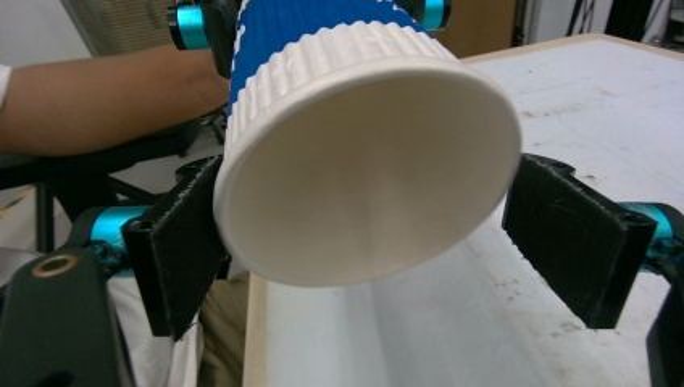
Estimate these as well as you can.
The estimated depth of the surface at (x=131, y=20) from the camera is 79.4 in.
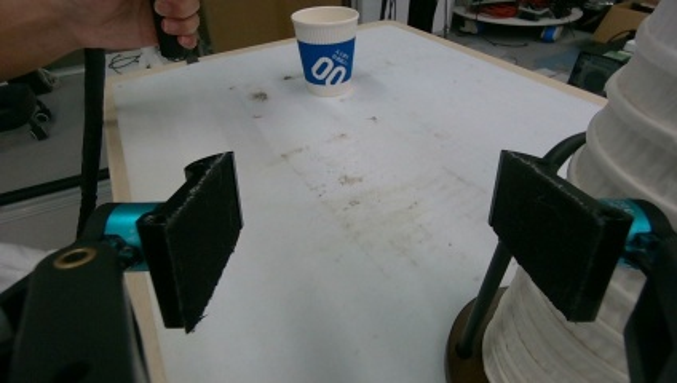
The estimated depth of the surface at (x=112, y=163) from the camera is 13.7 in.
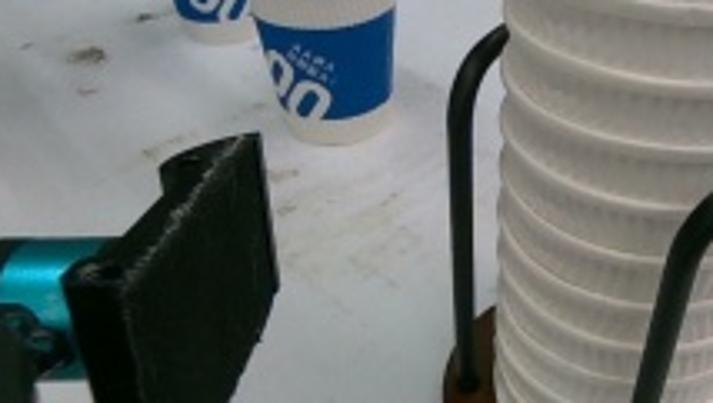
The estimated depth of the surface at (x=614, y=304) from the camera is 6.4 in.
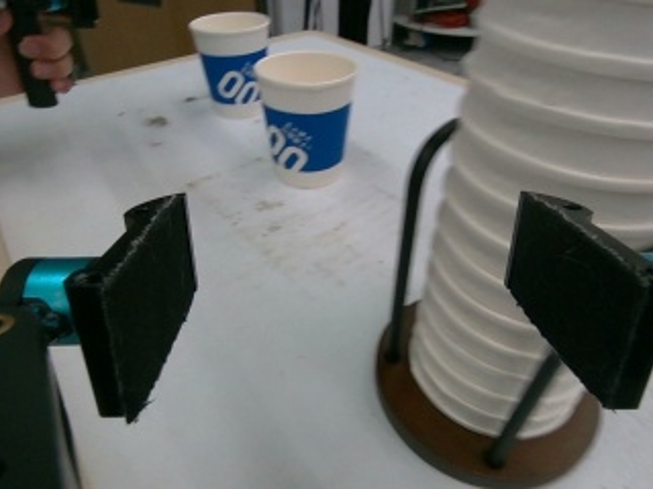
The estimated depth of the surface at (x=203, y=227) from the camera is 13.0 in.
